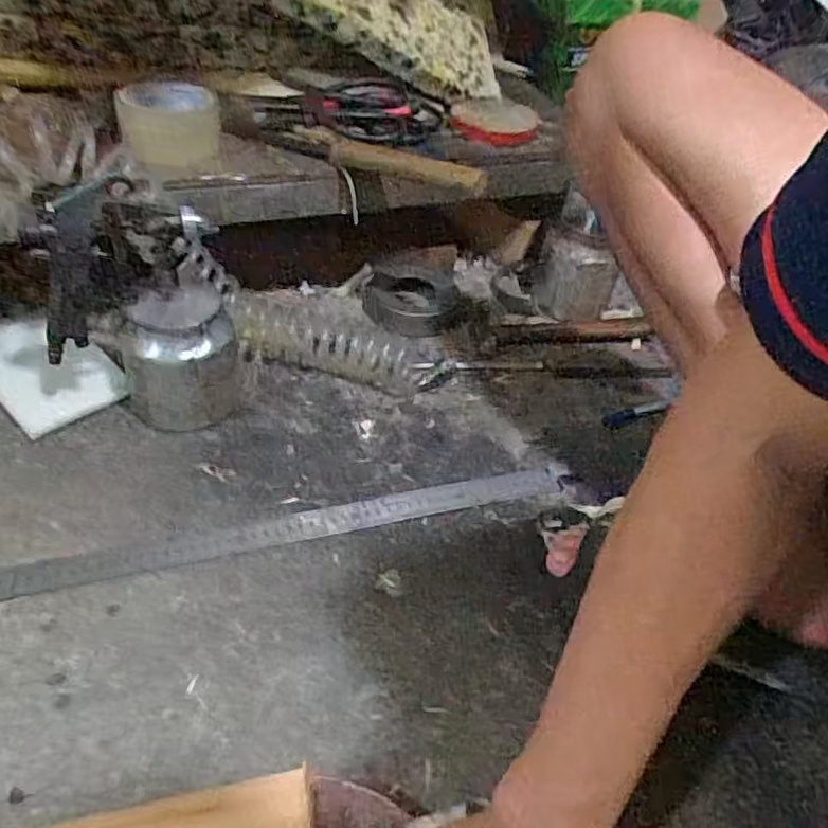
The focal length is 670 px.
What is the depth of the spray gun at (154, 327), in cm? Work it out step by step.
Opposite edges: (178, 205), (178, 432)
Real size ≈ 20.2 cm
Size in pixels = 432 − 205 = 227 px
Depth = focal length × real size / size in pixels = 670 × 20.2 / 227 = 59.6 cm
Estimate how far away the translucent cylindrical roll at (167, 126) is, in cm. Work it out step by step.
Opposite edges: (118, 125), (221, 125)
Real size ≈ 10.1 cm
Size in pixels = 221 − 118 = 103 px
Depth = focal length × real size / size in pixels = 670 × 10.1 / 103 = 65.7 cm
